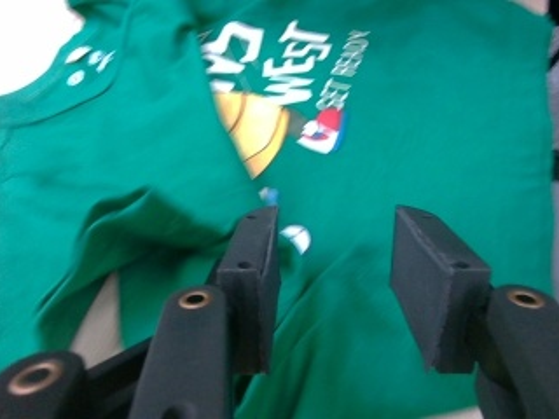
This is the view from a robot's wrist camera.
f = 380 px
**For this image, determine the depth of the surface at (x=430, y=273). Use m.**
Around 0.077 m.

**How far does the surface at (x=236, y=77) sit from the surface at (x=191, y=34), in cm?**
Around 6.0 cm.

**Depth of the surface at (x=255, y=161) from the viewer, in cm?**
Around 19.7 cm.

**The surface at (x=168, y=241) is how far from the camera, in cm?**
Around 16.7 cm.

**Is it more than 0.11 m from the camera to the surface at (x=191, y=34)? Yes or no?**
Yes.

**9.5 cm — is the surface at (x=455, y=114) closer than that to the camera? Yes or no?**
No.

